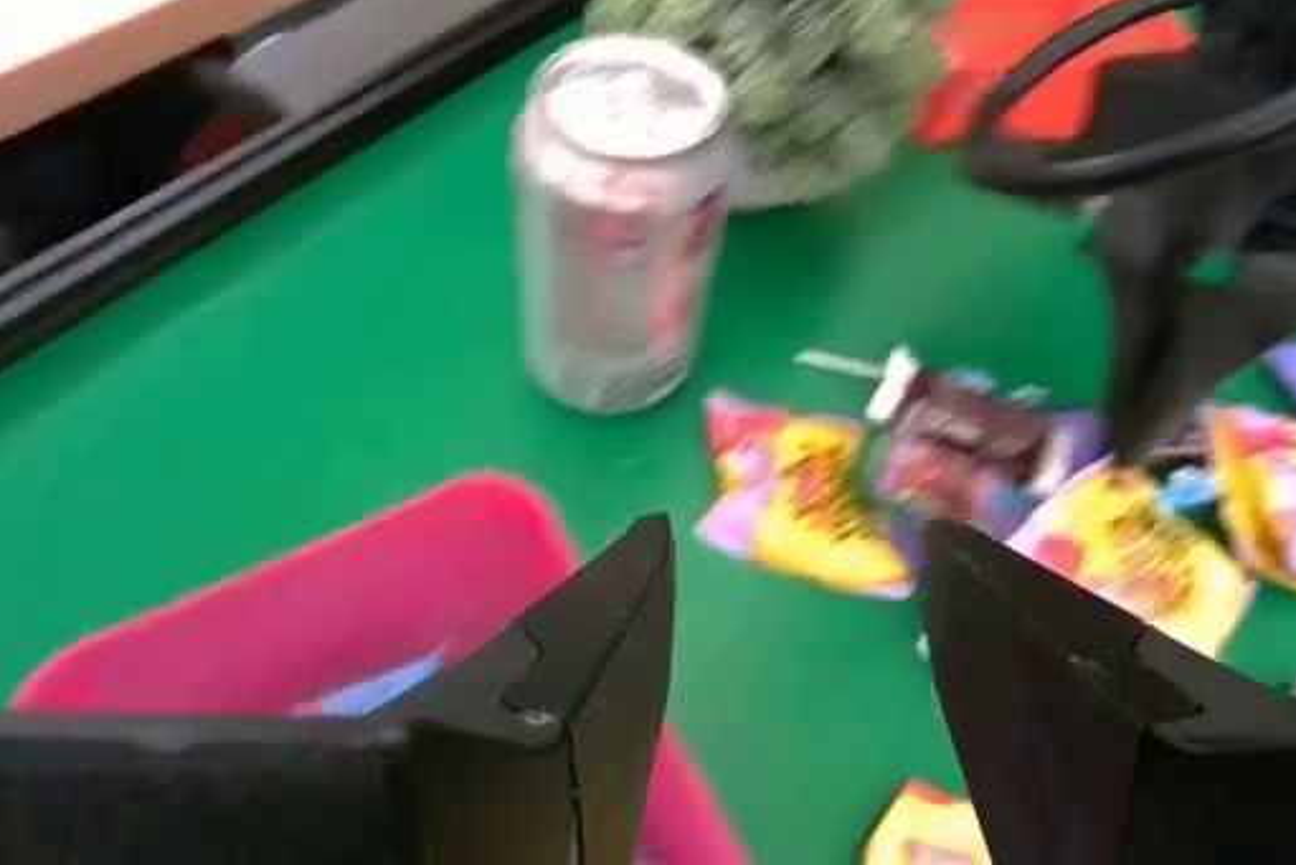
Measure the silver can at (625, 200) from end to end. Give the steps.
True span ~ 12.8 cm
Edges: (625, 36), (625, 412)
Apparent span = 412 - 36 = 376 px
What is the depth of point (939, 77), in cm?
31.7
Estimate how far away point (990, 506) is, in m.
0.30
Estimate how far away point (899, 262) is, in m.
0.39
